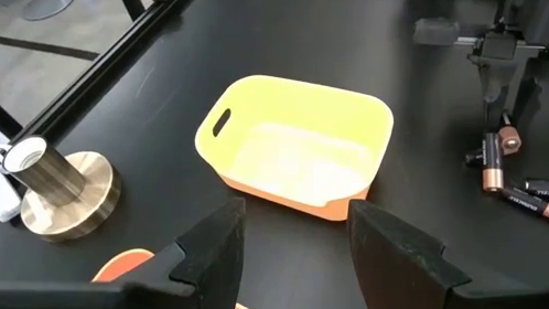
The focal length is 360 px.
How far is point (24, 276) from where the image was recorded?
0.34 metres

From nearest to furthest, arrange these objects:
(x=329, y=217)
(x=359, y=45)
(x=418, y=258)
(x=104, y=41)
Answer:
(x=418, y=258) → (x=329, y=217) → (x=359, y=45) → (x=104, y=41)

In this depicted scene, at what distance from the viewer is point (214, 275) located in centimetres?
6.7

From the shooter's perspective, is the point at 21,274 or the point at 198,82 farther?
the point at 198,82

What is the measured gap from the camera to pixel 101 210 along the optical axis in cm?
35.9

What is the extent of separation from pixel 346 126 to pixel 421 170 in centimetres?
8.1

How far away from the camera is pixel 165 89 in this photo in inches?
18.82

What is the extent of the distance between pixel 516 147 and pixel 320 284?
0.21m

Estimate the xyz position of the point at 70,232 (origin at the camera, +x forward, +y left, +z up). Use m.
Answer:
(0.349, 0.205, -0.078)

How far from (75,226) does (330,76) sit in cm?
32.6

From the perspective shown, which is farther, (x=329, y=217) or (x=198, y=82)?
(x=198, y=82)

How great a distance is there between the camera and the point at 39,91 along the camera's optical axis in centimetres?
197.1

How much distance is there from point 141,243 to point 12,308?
333 mm

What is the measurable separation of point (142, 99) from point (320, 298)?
13.40 inches

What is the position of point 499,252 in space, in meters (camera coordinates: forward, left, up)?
(0.282, -0.177, -0.077)

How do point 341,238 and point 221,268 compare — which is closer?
point 221,268

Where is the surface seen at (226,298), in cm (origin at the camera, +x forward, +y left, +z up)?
(7.9, 1.1, -3.2)

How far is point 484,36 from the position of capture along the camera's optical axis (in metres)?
0.30

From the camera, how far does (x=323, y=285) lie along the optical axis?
29.1 cm

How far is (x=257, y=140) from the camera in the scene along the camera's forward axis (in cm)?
38.6

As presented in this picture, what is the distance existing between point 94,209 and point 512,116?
41.4 cm

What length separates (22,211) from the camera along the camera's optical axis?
364 mm

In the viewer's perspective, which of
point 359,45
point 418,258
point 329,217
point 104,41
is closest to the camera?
point 418,258
